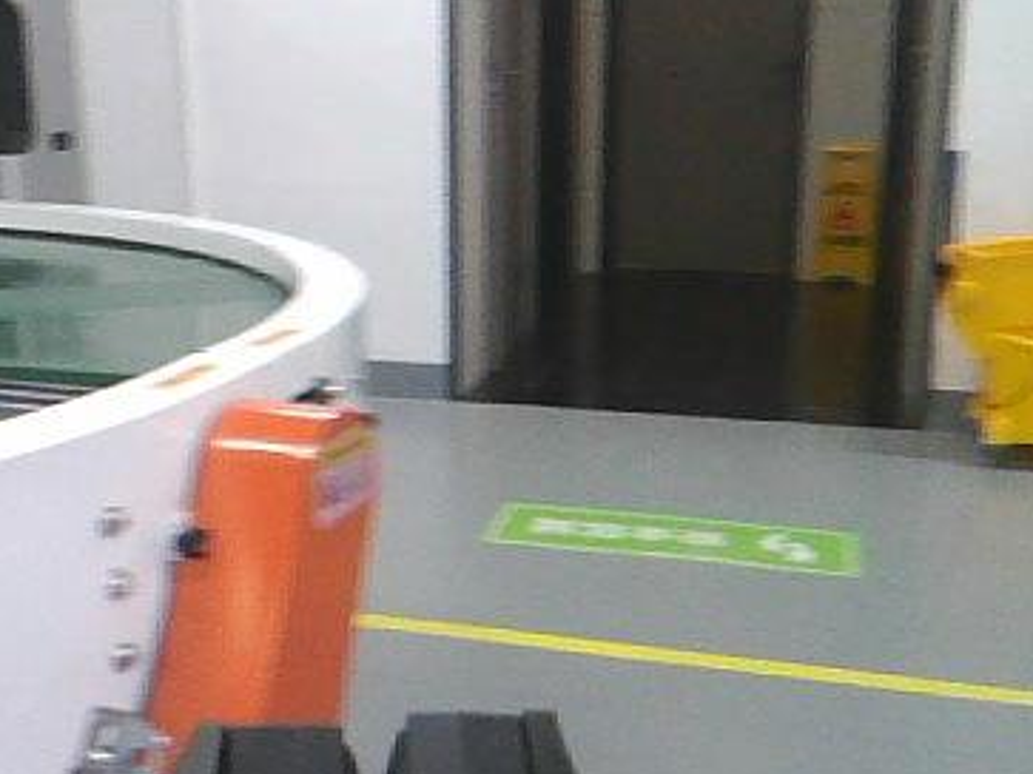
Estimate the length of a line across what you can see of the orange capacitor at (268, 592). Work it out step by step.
Actual span ≈ 12.5 cm
Endpoints: (176, 577), (353, 606)
Span in the image = √((353 - 176)² + (606 - 577)²) = 179 px
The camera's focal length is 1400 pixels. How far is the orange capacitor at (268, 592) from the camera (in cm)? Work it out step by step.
Depth = focal length × actual span / span in the image = 1400 × 12.5 / 179 = 97.8 cm
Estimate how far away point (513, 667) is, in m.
2.45
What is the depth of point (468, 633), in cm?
260.3
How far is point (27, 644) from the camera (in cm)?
83.2
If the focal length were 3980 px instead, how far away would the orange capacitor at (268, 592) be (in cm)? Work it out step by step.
Depth = focal length × actual span / span in the image = 3980 × 12.5 / 179 = 277.9 cm
